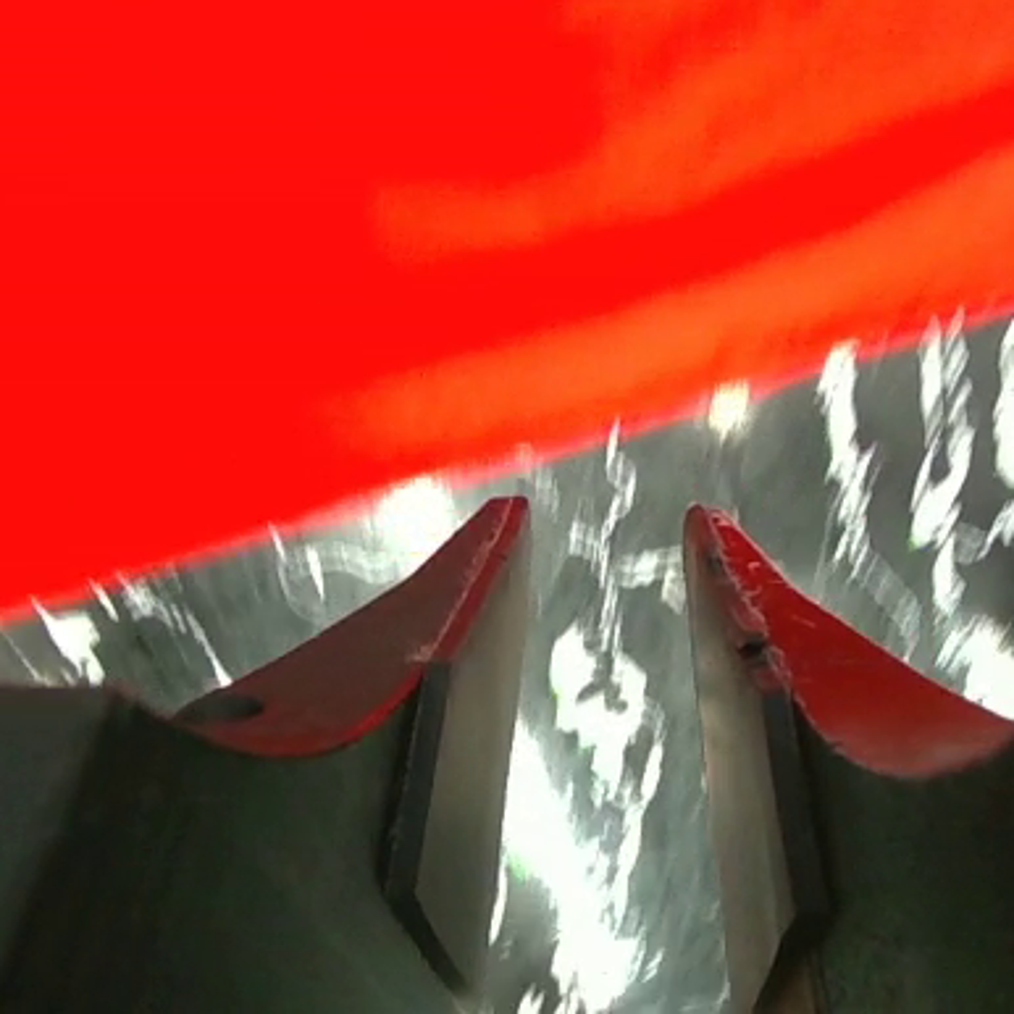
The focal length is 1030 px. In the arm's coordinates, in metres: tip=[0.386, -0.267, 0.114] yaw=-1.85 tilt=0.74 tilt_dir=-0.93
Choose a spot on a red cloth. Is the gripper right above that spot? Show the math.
Red cloth: pixel (285, 132)
Going straight down, the gripper lands at: (402, 367)
Offset right in the picture ~ -0.022 m
Offset up in the picture ~ 0.051 m
Picture right, in the arm's axes = (cos(yaw), sin(yaw)) = (cos(-1.85), sin(-1.85)) = (-0.276, -0.961)
Picture up, in the arm's axes = (-sin(yaw), cos(yaw)) = (0.961, -0.276)
Move = offset right * picture right + offset up * picture up = -0.022 * (-0.276, -0.961) + 0.051 * (0.961, -0.276) = (0.055, 0.007) m
Goal = tip + move = (0.386, -0.267) + (0.055, 0.007) = (0.441, -0.260) m
Distance to move = sqrt(0.055**2 + 0.007**2) = 0.055 m
Lined up (within 0.02 m)? 0.055 >= 0.02, so no
